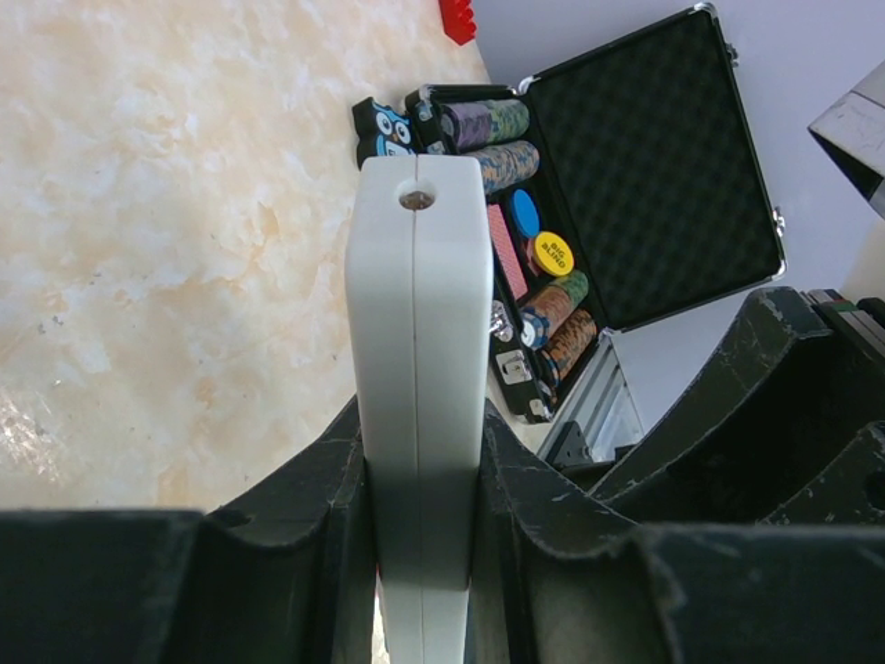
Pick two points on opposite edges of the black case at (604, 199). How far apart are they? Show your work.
Real size ≈ 30.1 cm
Endpoints: (564, 63), (641, 324)
Size in the image = √((641 - 564)² + (324 - 63)²) = 272 px
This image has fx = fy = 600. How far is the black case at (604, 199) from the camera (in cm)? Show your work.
Depth = focal length · real size / size in the image = 600 · 30.1 / 272 = 66.4 cm
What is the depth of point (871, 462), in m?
0.115
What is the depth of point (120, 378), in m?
0.258
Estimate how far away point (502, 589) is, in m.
0.074
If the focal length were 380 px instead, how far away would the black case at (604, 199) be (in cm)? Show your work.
Depth = focal length · real size / size in the image = 380 · 30.1 / 272 = 42.1 cm
